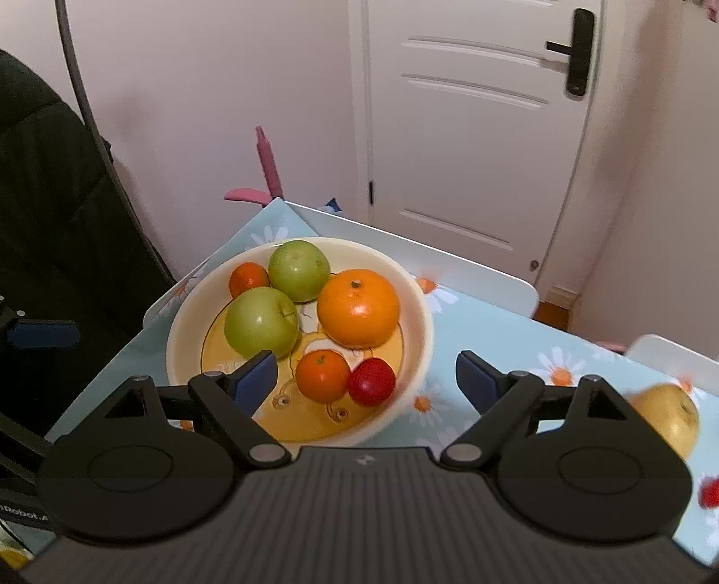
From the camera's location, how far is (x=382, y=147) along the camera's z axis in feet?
4.10

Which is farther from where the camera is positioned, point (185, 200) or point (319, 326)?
point (185, 200)

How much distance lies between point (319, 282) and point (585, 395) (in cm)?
22.6

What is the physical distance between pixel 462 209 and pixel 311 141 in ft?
2.02

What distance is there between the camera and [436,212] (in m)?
1.32

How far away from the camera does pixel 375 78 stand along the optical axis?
1.07 metres

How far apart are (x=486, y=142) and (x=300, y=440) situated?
3.580 feet

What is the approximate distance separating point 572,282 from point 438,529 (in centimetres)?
138.4

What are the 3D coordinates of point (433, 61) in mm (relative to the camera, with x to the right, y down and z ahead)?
(232, -707, 929)

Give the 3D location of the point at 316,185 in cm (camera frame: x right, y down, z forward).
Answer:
(-17.2, -32.8, 119.3)

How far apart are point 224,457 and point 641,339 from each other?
1.025ft

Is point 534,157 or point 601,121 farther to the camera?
point 534,157

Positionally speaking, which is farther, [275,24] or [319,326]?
[275,24]

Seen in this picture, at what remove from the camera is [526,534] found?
0.03m

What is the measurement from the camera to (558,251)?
43.82 inches

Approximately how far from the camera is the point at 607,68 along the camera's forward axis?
2.065ft

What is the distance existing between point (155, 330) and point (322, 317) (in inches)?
5.92

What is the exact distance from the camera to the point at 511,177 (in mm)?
1046

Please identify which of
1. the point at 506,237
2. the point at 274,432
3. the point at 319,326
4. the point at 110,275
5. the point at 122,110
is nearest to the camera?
the point at 274,432

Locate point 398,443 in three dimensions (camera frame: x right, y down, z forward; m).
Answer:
(0.024, 0.114, 0.206)

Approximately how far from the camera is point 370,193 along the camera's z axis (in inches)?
56.34

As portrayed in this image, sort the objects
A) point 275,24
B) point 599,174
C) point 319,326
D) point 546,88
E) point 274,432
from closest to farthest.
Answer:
point 274,432
point 319,326
point 275,24
point 546,88
point 599,174

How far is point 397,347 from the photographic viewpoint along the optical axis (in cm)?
25.3
